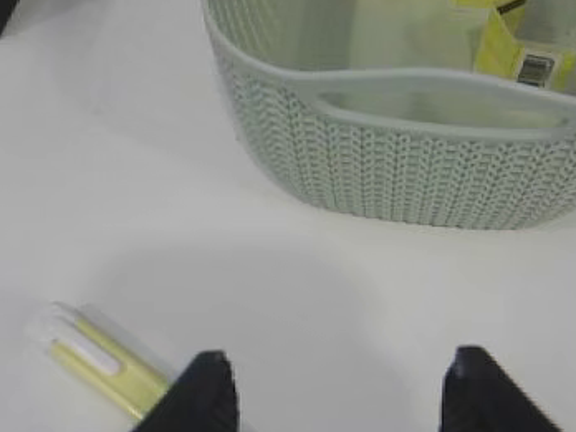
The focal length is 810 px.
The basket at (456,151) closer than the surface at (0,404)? yes
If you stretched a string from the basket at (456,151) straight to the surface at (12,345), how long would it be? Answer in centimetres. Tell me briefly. The Euclidean distance from the basket at (456,151) to the surface at (12,345) measures 16.5 cm.
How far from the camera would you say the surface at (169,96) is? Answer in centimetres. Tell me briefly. The camera is separated from the surface at (169,96) by 34.3 cm.
